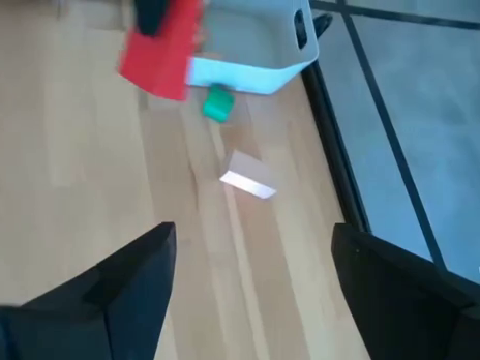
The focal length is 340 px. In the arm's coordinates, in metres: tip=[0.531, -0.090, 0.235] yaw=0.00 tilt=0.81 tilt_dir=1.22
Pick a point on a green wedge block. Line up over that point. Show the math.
Green wedge block: at (217, 107)
Going straight down, the gripper lands at: (142, 292)
Offset right in the picture ≈ 0.066 m
Offset up in the picture ≈ 0.213 m
Picture right, in the arm's axes = (cos(yaw), sin(yaw)) = (cos(0.00), sin(0.00)) = (1.000, 0.000)
Picture up, in the arm's axes = (-sin(yaw), cos(yaw)) = (0.000, 1.000)
Move = offset right · picture right + offset up · picture up = 0.066 · (1.000, 0.000) + 0.213 · (0.000, 1.000) = (0.066, 0.213) m
Target = tip + move = (0.531, -0.090) + (0.066, 0.213) = (0.597, 0.123) m
Distance to move = √(0.066² + 0.213²) = 0.223 m
Already lined up (within 0.02 m)? 0.223 ≥ 0.02, so no
